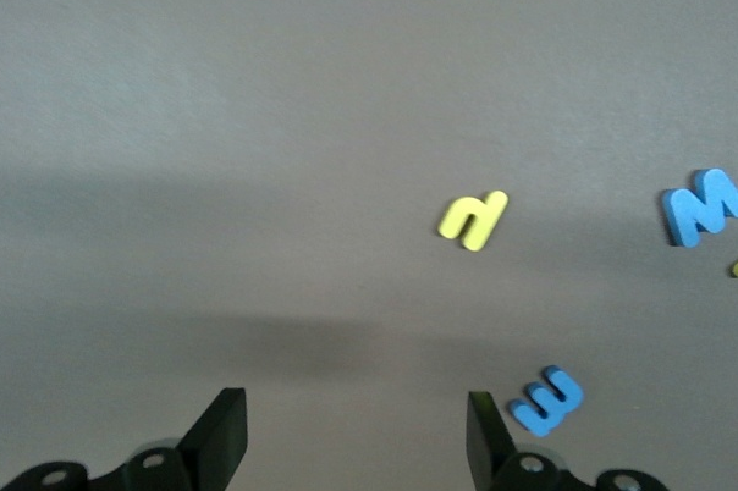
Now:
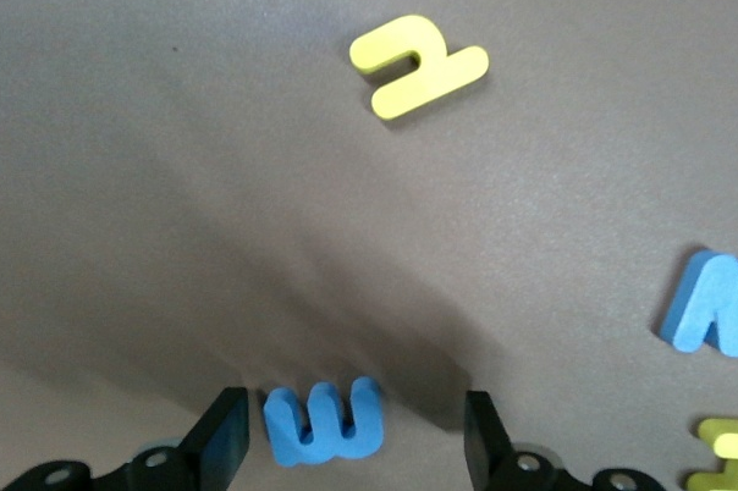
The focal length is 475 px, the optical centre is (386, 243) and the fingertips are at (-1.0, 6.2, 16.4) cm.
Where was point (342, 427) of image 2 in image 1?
[557, 398]
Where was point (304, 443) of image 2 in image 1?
[545, 417]
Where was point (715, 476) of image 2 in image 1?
out of view
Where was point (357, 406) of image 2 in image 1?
[557, 383]
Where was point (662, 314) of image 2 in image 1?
[669, 233]
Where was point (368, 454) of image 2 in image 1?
[579, 404]
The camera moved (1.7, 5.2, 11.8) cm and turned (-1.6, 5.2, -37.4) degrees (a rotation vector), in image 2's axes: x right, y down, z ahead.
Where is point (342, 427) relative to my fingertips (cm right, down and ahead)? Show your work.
Match in image 1: (557, 398)
Lens distortion: small
With the camera's turn undone = (557, 398) rotated by (1.6, -5.2, 37.4) degrees = (391, 438)
Shift in x = 391 - 342 = 49 px
Pixels from centre = 391 - 386 = 5 px
Depth = (focal length × move right - pixels from centre × move ahead) / shift = (475 × 1.7 - 5 × 11.8) / 49 = (807.5 - 59) / 49 = 748.5 / 49 = 15.3 cm
Right of the camera = (x - centre x) × depth / focal length = (342 - 386) × 15.3 / 475 = -1.4 cm
Down from the camera = (y - centre y) × depth / focal length = (427 - 243) × 15.3 / 475 = 5.9 cm
Offset = (right, down, depth) - fingertips = (-1.4, 5.9, 15.3) - (-1.0, 6.2, 16.4) = (-0.4, -0.3, -1.1) cm
Would closing now pinch that exact spot? yes
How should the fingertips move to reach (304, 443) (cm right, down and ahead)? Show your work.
Match in image 1: (545, 417)
Lens distortion: small
With the camera's turn undone = (545, 417) rotated by (1.6, -5.2, 37.4) degrees = (370, 446)
Shift in x = 370 - 304 = 66 px
Pixels from centre = 370 - 386 = -16 px
Depth = (focal length × move right - pixels from centre × move ahead) / shift = (475 × 1.7 - (-16) × 11.8) / 66 = (807.5 - (-188.8)) / 66 = 996.3 / 66 = 15.1 cm
Right of the camera = (x - centre x) × depth / focal length = (304 - 386) × 15.1 / 475 = -2.6 cm
Down from the camera = (y - centre y) × depth / focal length = (443 - 243) × 15.1 / 475 = 6.4 cm
Offset = (right, down, depth) - fingertips = (-2.6, 6.4, 15.1) - (-1.0, 6.2, 16.4) = (-1.6, 0.2, -1.3) cm
Would closing now pinch that exact spot? yes
